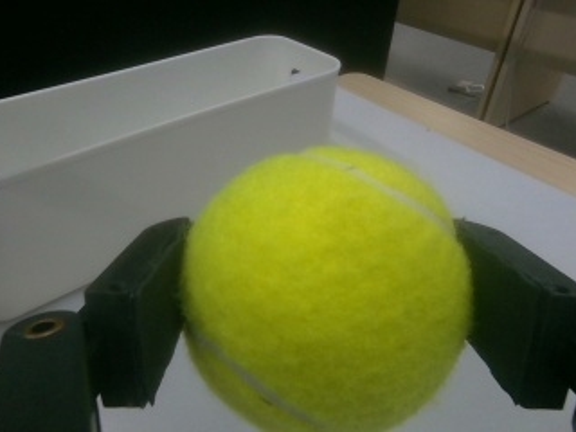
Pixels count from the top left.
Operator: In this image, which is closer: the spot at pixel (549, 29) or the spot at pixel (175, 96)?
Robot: The spot at pixel (175, 96)
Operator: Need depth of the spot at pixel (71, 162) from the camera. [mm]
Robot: 197mm
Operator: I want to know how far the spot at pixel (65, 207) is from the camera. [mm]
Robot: 207mm
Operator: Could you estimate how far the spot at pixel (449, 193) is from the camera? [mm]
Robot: 320mm
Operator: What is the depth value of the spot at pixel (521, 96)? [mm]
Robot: 1710mm
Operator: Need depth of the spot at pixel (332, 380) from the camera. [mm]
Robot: 68mm
